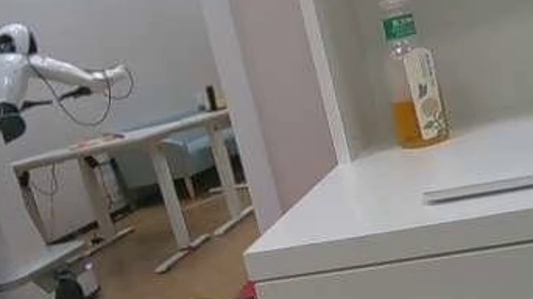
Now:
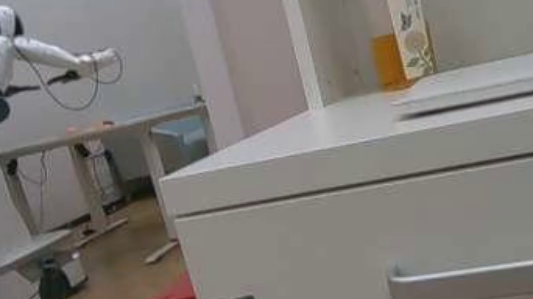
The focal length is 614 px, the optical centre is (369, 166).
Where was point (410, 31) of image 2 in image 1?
[426, 98]
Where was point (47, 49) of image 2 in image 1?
[61, 66]
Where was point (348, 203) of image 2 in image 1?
[392, 274]
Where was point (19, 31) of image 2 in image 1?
[33, 49]
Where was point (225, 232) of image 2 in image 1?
[294, 294]
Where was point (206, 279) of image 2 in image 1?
out of view
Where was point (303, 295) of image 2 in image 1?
out of view
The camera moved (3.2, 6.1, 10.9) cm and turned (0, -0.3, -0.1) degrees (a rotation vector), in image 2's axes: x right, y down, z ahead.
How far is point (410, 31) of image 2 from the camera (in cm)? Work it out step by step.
In image 1: (426, 98)
Lens distortion: small
Without the rotation = (426, 98) rotated by (0, 0.3, 0.1) degrees = (429, 98)
Disparity in y = 98 - 31 = 67 px
Pixels from centre = 98 - 166 = -68 px
Depth = (focal length × move down - pixels from centre × move ahead) / disparity = (614 × 6.1 - (-68) × 10.9) / 67 = (3745.4 - (-741.2)) / 67 = 4486.6 / 67 = 67.0 cm
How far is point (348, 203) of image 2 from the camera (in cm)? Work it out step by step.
In image 1: (392, 274)
Lens distortion: small
Without the rotation = (392, 274) rotated by (0, 0.3, 0.1) degrees = (395, 274)
Disparity in y = 274 - 203 = 71 px
Pixels from centre = 274 - 166 = 108 px
Depth = (focal length × move down - pixels from centre × move ahead) / disparity = (614 × 6.1 - 108 × 10.9) / 71 = (3745.4 - 1177.2) / 71 = 2568.2 / 71 = 36.2 cm
